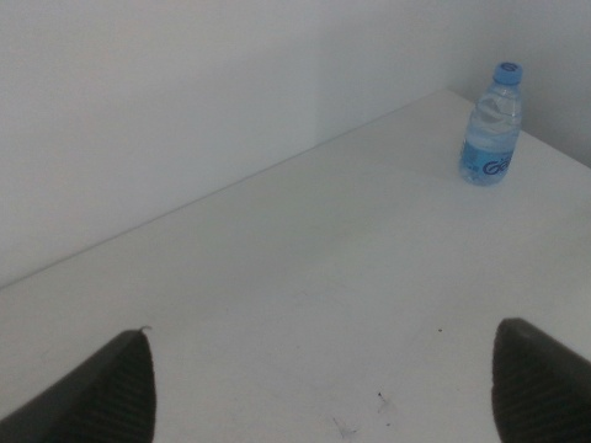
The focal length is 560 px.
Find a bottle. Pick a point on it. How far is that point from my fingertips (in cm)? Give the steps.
Where the fingertips would meet: pixel (328, 358), depth ≈ 11.9 cm
Bottle: pixel (495, 117), depth ≈ 68.3 cm
Ahead = object depth - fingertip depth = 68.3 - 11.9 = 56.4 cm
Right of the fingertips ≈ 22.2 cm
Down from the fingertips ≈ -15.9 cm
Total distance = sqrt(ahead^2 + right^2 + down^2) = sqrt(56.4^2 + 22.2^2 + (-15.9)^2) = 62.7 cm
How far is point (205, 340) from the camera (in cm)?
58.6
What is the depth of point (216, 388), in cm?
54.6
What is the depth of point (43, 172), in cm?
59.2
